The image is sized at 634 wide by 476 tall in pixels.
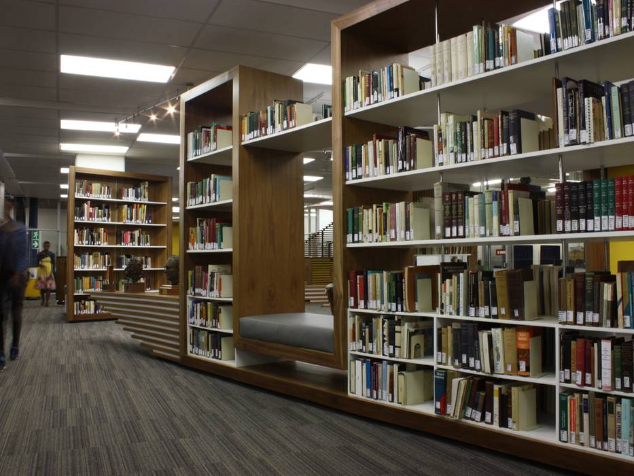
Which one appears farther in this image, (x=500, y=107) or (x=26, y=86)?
(x=26, y=86)

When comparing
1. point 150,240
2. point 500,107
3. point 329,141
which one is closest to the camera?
point 500,107

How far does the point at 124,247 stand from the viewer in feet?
34.7

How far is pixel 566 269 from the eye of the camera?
3133mm

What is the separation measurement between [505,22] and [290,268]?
3.28 m

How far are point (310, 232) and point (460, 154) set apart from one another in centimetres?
2294

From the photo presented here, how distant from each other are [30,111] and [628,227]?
331 inches

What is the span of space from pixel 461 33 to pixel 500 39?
42.3 inches

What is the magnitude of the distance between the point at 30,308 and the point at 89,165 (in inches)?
149

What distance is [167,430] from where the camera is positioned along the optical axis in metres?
3.51

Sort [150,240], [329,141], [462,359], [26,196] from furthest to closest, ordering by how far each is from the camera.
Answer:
[26,196] > [150,240] > [329,141] > [462,359]

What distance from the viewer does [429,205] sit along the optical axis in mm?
3662

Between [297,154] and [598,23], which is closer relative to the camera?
[598,23]

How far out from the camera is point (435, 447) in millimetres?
3182

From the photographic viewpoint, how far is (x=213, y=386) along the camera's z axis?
187 inches

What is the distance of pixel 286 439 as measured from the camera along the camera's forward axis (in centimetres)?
334

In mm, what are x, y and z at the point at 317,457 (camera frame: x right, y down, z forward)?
(3, 1221, 3034)

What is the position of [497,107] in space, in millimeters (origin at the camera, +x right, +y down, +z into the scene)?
(1251, -909, 3820)

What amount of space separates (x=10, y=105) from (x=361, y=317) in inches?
267

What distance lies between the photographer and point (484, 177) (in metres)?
3.65

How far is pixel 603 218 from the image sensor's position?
269cm

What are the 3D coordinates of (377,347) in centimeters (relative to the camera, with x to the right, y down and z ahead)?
(40, 73, 367)

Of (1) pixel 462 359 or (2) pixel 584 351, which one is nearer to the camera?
(2) pixel 584 351
